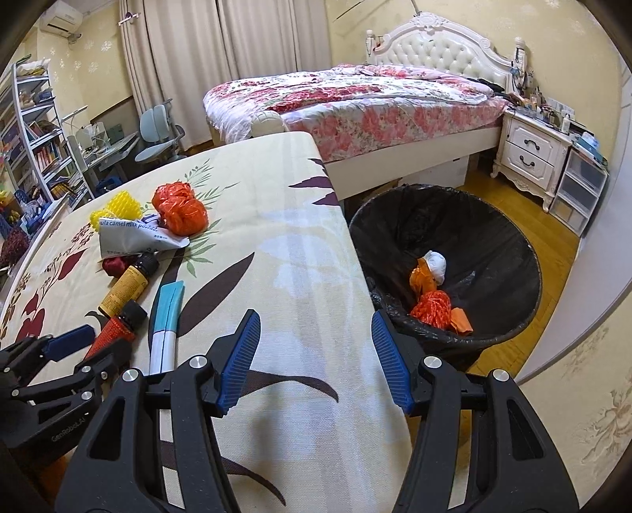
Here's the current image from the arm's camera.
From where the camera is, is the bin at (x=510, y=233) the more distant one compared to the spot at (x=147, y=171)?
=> Nope
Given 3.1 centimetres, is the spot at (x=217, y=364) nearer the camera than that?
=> Nope
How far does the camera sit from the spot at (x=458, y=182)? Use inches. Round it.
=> 52 inches
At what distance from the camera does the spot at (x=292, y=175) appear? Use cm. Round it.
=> 29 centimetres
